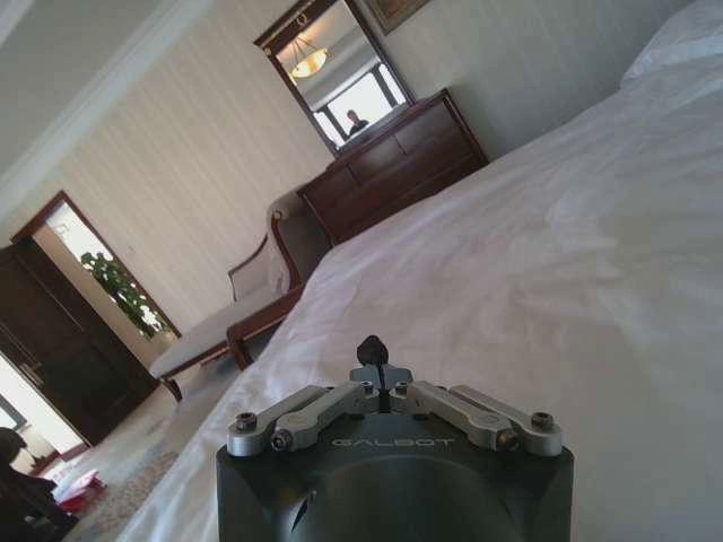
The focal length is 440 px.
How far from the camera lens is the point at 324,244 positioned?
3.334 metres

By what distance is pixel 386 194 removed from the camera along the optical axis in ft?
9.310

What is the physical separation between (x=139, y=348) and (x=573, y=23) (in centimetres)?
479.6

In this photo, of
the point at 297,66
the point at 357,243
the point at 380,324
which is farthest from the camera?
the point at 297,66

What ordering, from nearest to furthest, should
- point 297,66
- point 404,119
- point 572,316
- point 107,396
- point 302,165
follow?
point 572,316, point 404,119, point 297,66, point 302,165, point 107,396

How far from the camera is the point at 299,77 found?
3.079 meters

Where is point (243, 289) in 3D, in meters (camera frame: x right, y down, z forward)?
(-0.946, 0.120, 3.726)

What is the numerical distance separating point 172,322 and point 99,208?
120.6 cm

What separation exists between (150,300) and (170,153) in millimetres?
1445

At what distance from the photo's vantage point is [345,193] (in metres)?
2.891

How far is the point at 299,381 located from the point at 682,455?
0.501m

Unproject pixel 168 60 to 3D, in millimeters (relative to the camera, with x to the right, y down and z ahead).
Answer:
(-1391, -1602, 3264)

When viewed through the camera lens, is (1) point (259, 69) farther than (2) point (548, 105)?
Yes

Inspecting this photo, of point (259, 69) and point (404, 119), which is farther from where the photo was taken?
point (259, 69)

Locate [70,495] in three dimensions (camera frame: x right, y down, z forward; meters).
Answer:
(-1.822, 1.405, 2.807)

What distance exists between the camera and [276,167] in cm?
341.0

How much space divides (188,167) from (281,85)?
1045 mm

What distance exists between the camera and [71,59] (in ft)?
9.658

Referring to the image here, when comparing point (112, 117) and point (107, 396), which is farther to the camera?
point (107, 396)

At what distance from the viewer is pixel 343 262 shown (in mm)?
1217

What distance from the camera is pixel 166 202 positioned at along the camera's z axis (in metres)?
3.730

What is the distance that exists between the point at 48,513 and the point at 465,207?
302.1 centimetres

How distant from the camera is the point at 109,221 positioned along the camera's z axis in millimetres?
3930
